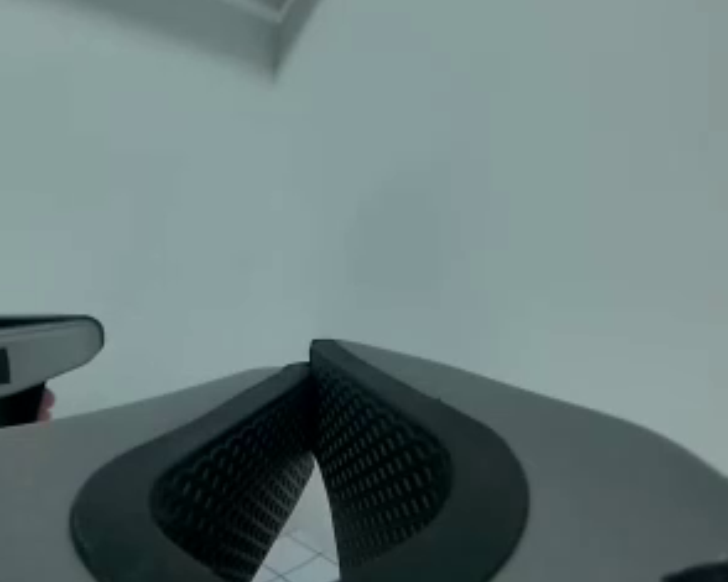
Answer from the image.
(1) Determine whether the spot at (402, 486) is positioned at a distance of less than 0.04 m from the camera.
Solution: no
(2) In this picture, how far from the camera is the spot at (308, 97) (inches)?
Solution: about 24.9 in
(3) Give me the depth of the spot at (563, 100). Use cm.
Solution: about 33.6 cm
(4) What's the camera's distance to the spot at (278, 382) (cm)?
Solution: about 10.4 cm
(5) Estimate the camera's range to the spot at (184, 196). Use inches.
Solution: about 23.8 in
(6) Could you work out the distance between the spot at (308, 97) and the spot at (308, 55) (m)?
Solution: about 0.101 m
